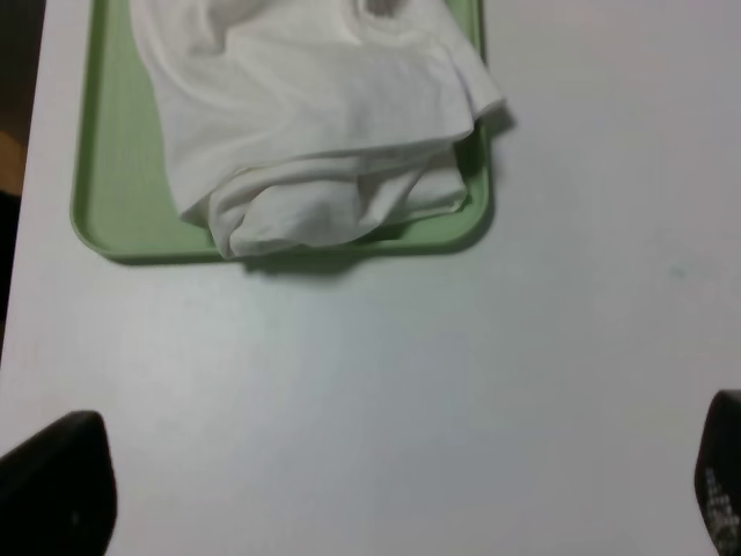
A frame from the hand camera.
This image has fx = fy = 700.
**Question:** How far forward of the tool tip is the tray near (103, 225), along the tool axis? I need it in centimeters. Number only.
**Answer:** 32.2

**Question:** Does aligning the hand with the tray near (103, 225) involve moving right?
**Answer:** No

